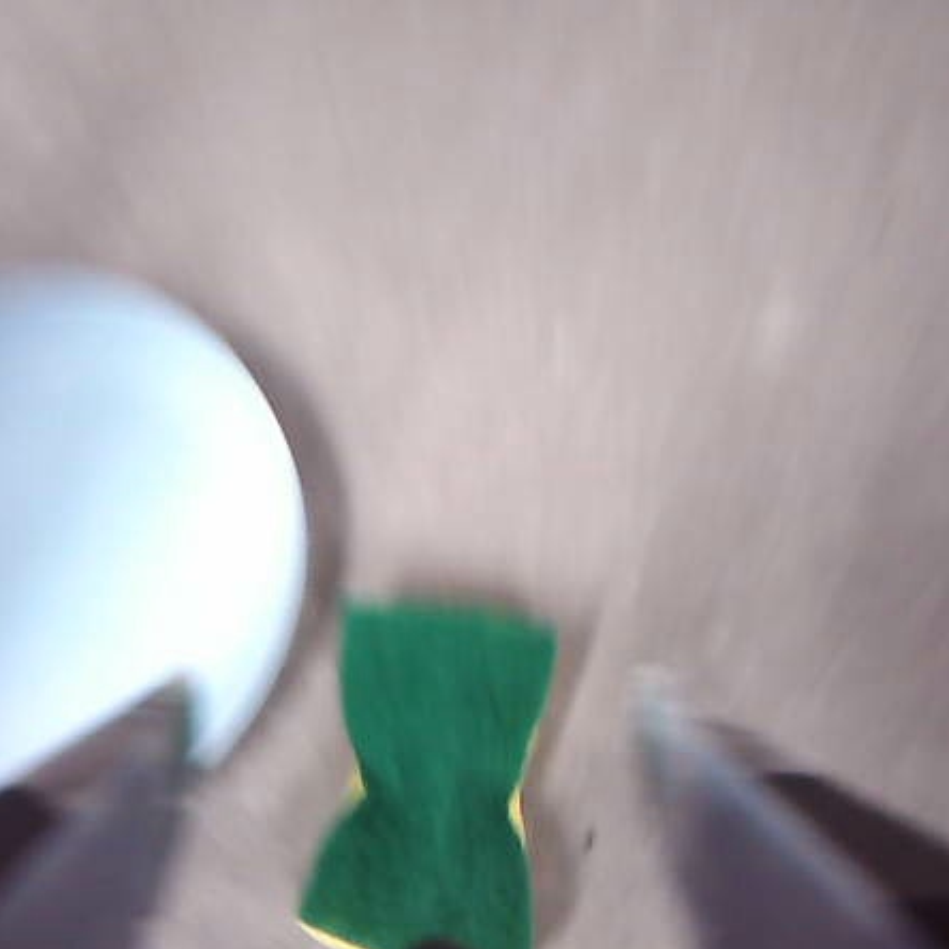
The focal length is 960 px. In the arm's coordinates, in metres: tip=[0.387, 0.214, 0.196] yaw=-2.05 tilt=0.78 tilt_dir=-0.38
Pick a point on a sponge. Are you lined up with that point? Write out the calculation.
Sponge: pixel (443, 682)
Where the gripper would land if it went straight down: (465, 813)
Error right in the picture: about -0.005 m
Error up in the picture: about 0.036 m
Picture right, in the arm's axes = (cos(yaw), sin(yaw)) = (cos(-2.05), sin(-2.05)) = (-0.461, -0.887)
Picture up, in the arm's axes = (-sin(yaw), cos(yaw)) = (0.887, -0.461)
Move = error right * picture right + error up * picture up = -0.005 * (-0.461, -0.887) + 0.036 * (0.887, -0.461) = (0.034, -0.012) m
Goal = tip + move = (0.387, 0.214) + (0.034, -0.012) = (0.421, 0.202) m
Length of the move = sqrt(0.034^2 + (-0.012)^2) = 0.036 m
Lined up (within 0.02 m)? 0.036 >= 0.02, so no
